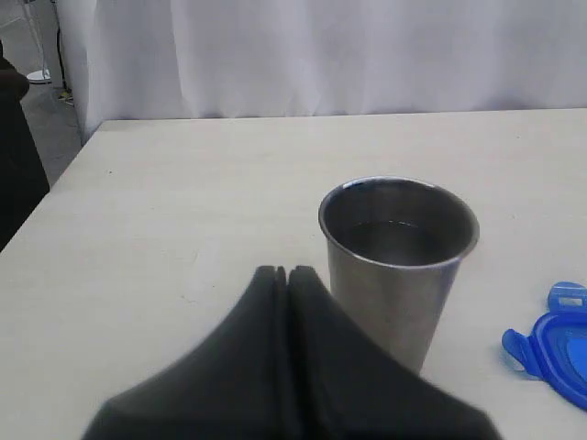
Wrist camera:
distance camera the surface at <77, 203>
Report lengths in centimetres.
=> That's 49.3 cm.
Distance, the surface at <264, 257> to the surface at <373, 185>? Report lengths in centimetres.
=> 15.9 cm
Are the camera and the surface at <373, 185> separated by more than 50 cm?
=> nope
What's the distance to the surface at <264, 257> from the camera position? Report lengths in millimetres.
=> About 411 mm from the camera.
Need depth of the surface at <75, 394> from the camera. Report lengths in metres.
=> 0.300 m.
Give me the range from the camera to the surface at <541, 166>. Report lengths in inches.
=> I'd estimate 21.1 in.
